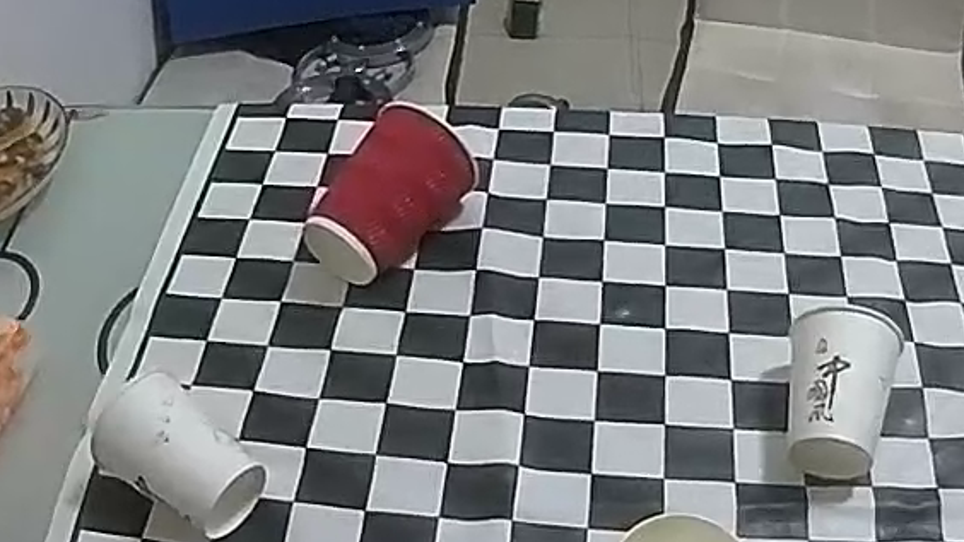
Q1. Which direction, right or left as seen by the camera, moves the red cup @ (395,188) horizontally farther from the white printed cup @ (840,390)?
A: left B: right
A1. A

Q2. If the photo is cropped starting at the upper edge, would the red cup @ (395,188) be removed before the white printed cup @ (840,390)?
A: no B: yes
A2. B

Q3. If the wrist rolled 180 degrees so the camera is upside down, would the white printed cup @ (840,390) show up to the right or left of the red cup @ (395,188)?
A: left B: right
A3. A

